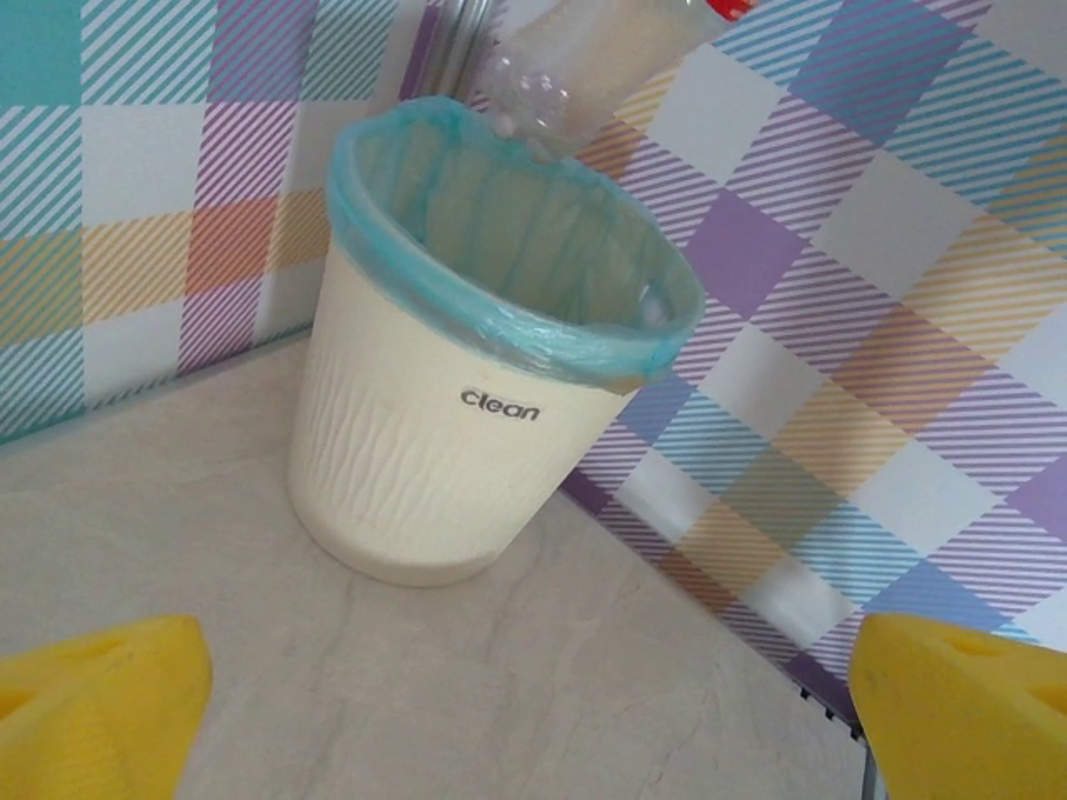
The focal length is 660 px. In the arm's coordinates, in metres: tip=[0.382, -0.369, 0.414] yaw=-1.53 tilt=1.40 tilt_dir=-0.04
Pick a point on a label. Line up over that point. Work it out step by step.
Label: pixel (484, 400)
Going straight down, the gripper lands: below the image
Gap right in the image ≈ 0.039 m
Gap up in the image ≈ 0.264 m
Image right, in the arm's axes = (cos(yaw), sin(yaw)) = (cos(-1.53), sin(-1.53)) = (0.041, -0.999)
Image up, in the arm's axes = (-sin(yaw), cos(yaw)) = (0.999, 0.041)
Move = gap right × image right + gap up × image up = 0.039 × (0.041, -0.999) + 0.264 × (0.999, 0.041) = (0.265, -0.028) m
Goal = tip + move = (0.382, -0.369) + (0.265, -0.028) = (0.647, -0.397) m
Length of the move = √(0.265² + (-0.028)²) = 0.266 m
Lined up already (within 0.02 m)? 0.266 ≥ 0.02, so no
